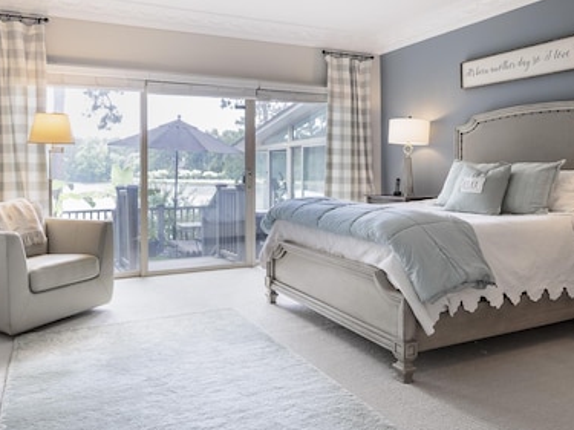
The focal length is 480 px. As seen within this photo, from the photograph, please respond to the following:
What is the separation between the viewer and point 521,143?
418cm

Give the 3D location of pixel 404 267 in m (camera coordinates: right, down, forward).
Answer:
(0.58, 0.25, 2.44)

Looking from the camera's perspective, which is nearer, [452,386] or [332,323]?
[452,386]

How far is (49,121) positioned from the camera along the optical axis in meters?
3.76

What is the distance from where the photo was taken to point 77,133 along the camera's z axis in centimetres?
446

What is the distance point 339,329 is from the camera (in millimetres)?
3281

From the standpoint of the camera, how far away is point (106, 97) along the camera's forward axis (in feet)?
14.9

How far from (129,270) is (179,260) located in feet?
1.71

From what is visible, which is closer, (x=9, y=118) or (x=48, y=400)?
(x=48, y=400)

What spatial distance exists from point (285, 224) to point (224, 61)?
2275mm

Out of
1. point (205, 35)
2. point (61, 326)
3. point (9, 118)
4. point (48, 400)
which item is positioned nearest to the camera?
point (48, 400)

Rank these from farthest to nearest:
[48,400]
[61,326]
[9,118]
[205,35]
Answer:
[205,35] > [9,118] > [61,326] > [48,400]

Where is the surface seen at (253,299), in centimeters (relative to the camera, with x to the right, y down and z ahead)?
(-29, 68, 402)

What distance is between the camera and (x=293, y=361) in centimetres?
272

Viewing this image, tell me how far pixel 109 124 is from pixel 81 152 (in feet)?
1.22

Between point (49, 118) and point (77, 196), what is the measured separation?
3.19ft

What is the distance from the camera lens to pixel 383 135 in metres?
5.91

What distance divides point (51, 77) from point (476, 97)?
4019 mm

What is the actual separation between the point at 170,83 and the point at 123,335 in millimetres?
2656

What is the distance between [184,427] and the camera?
203 cm

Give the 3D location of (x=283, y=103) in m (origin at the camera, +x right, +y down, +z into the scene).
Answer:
(-0.04, -1.28, 5.41)

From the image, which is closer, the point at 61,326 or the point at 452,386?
the point at 452,386

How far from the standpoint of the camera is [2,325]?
3.03 m
